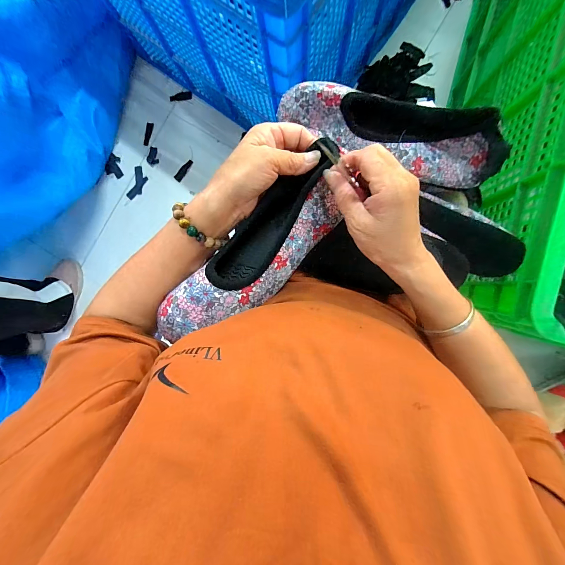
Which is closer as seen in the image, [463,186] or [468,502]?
[468,502]

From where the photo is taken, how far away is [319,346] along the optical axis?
0.225 m

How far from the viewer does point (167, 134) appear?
0.930 meters

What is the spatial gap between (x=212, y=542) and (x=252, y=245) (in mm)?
212

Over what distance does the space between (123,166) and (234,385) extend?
0.978 meters

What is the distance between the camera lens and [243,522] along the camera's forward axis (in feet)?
0.466

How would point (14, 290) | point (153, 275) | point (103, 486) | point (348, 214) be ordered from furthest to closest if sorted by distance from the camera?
1. point (14, 290)
2. point (153, 275)
3. point (348, 214)
4. point (103, 486)

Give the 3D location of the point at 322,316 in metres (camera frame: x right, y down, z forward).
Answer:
(0.035, 0.029, 0.251)

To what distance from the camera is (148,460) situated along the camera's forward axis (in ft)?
0.496

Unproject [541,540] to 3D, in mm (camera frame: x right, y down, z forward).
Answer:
(150, 149, 166)

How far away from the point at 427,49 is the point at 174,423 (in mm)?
1181

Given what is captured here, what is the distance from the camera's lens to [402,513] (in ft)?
0.539

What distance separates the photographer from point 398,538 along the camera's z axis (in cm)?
15.7

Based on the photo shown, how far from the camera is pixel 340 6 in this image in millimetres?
532

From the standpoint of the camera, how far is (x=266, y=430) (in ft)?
0.586

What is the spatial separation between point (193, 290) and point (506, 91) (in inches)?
27.19

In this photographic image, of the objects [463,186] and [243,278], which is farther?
[463,186]

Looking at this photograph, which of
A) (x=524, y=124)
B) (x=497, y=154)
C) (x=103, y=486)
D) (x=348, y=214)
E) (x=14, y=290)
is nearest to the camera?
(x=103, y=486)

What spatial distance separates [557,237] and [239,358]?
394mm

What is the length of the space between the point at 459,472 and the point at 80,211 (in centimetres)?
110.7

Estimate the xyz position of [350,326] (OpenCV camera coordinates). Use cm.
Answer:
(5.9, 3.8, 24.8)

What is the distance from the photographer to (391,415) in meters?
0.199

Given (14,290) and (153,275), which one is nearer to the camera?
(153,275)
